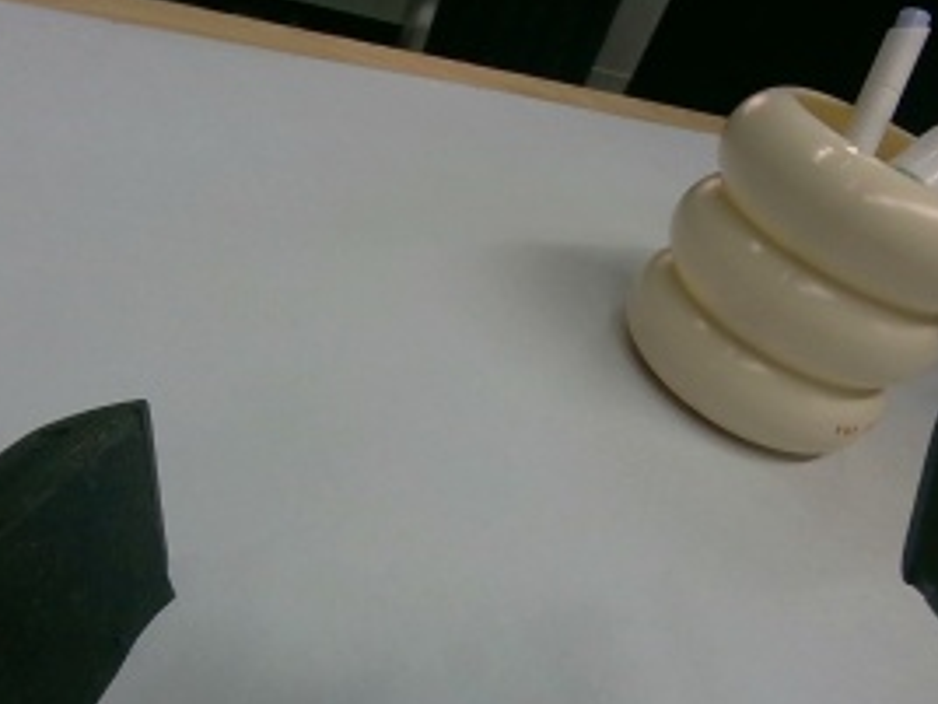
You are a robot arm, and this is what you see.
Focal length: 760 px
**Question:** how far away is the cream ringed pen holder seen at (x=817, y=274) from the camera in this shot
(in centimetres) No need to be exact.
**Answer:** 23

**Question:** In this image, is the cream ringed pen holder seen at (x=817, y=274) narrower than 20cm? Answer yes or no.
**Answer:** Yes.

